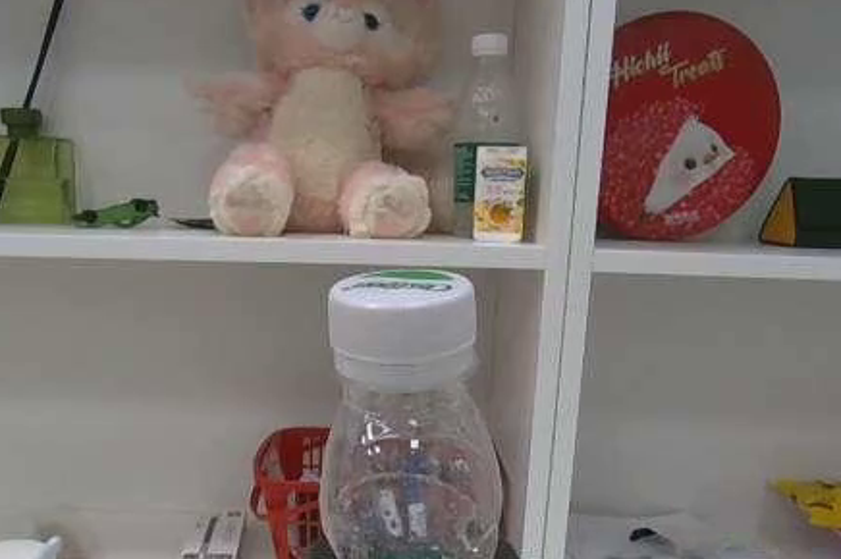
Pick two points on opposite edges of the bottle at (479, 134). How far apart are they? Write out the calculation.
True size ≈ 6.2 cm
Edge pixels: (454, 134), (521, 134)
Size in the image = 521 - 454 = 67 px
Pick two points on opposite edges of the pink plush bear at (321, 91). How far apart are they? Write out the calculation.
True size ≈ 21.7 cm
Edge pixels: (201, 89), (434, 93)
Size in the image = √((434 - 201)² + (93 - 89)²) = 233 px
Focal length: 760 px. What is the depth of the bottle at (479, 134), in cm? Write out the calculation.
Distance from the camera = focal length · true size / size in the image = 760 · 6.2 / 67 = 70.3 cm
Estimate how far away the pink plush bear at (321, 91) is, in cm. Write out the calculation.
Distance from the camera = focal length · true size / size in the image = 760 · 21.7 / 233 = 70.8 cm
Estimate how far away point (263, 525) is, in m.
0.89
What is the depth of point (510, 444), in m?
0.73
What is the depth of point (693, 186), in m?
0.75
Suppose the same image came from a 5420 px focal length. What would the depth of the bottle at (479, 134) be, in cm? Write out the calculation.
Distance from the camera = focal length · true size / size in the image = 5420 · 6.2 / 67 = 501.6 cm
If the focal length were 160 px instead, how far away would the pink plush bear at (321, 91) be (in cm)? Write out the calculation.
Distance from the camera = focal length · true size / size in the image = 160 · 21.7 / 233 = 14.9 cm
